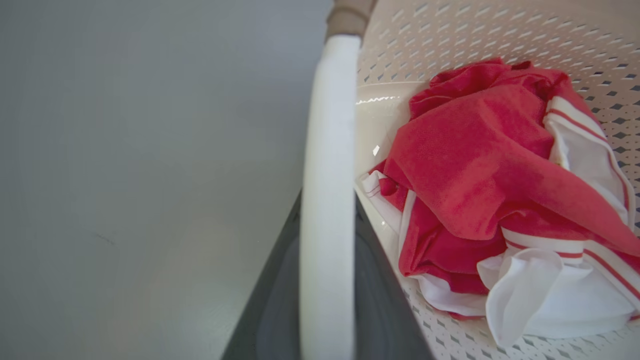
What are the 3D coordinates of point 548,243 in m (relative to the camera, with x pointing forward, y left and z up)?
(0.131, -0.129, -0.041)

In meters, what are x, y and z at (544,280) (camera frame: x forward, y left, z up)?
(0.124, -0.121, -0.059)

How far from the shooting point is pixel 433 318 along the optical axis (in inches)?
6.29

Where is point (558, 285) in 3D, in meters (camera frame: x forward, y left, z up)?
(0.125, -0.131, -0.062)

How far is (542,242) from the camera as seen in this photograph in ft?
0.434

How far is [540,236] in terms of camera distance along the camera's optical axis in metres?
0.133

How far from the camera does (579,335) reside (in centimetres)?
13.1

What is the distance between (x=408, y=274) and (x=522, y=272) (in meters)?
0.067

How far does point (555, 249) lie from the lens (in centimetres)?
12.9

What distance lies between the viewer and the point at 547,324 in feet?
0.432

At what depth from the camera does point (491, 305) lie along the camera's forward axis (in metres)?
0.143

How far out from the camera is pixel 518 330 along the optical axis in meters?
0.132

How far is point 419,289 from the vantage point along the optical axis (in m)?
0.173
